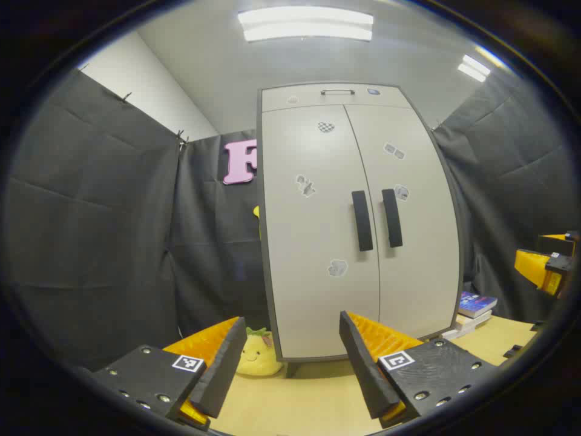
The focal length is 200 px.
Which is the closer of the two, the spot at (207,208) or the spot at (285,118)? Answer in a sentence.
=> Looking at the spot at (207,208) and the spot at (285,118), what sits nearer the lens is the spot at (285,118).
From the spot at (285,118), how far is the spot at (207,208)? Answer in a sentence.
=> The distance from the spot at (285,118) to the spot at (207,208) is 777 millimeters.
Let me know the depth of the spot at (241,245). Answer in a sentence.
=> The camera sees the spot at (241,245) at a depth of 1039 millimeters.
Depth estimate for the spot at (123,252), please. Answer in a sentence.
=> The spot at (123,252) appears at a camera distance of 626 millimeters.
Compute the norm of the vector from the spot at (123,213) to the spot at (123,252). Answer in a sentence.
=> As the crow flies, the spot at (123,213) to the spot at (123,252) is 208 millimeters.
